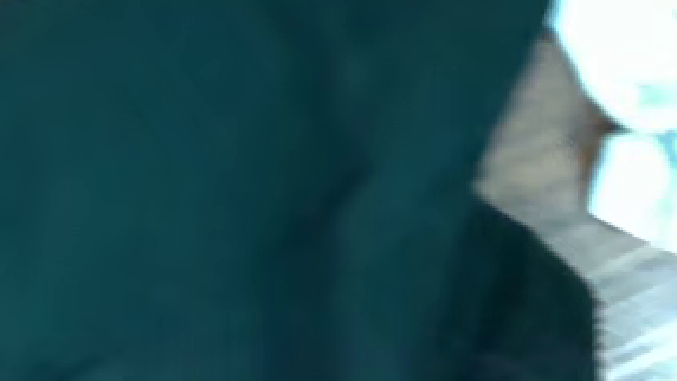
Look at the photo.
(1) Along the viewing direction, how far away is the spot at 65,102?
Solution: 0.22 m.
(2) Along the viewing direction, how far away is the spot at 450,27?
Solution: 0.23 m.
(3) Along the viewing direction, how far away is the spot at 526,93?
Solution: 0.24 m.
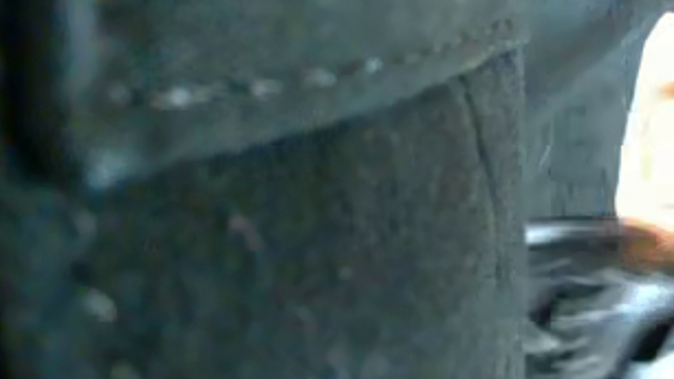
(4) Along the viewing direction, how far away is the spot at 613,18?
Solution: 0.39 m.
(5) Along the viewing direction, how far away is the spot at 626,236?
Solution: 0.26 m.
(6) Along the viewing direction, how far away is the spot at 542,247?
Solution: 0.25 m.
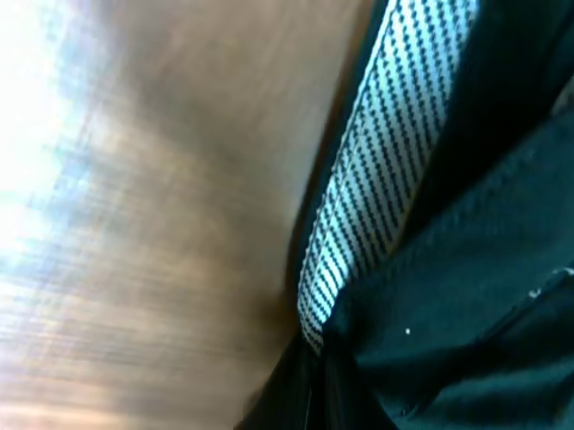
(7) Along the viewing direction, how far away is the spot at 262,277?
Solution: 0.08 m.
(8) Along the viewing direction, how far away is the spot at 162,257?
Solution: 0.07 m.
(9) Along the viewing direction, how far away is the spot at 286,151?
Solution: 0.07 m.
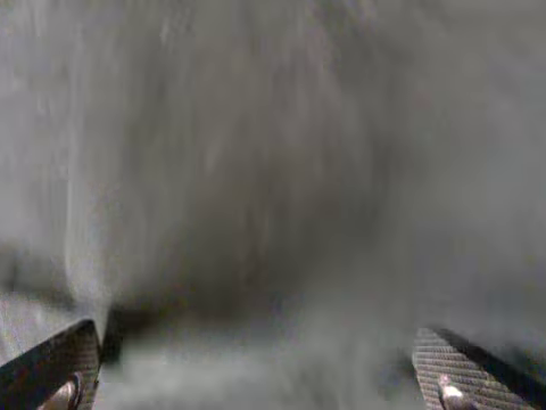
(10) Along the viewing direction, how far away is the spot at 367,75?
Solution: 0.08 m.
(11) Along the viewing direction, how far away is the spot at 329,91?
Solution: 0.08 m.
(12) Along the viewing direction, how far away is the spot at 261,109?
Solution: 0.09 m.
